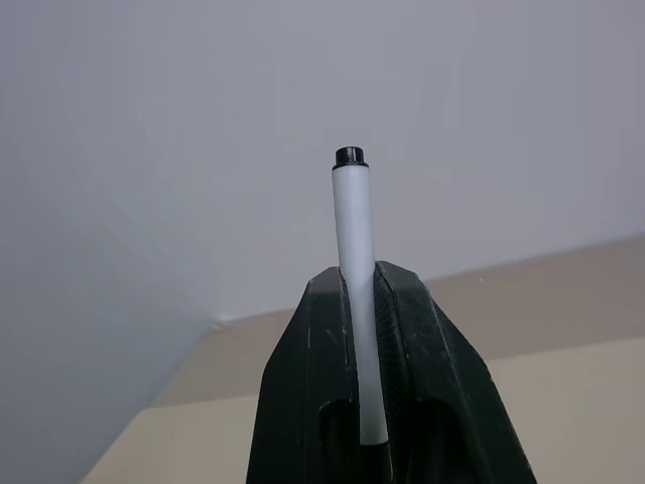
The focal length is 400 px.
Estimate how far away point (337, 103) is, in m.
0.471
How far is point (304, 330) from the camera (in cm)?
7.0
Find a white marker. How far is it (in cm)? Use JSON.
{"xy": [355, 272], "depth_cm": 9.1}
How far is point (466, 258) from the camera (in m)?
0.506
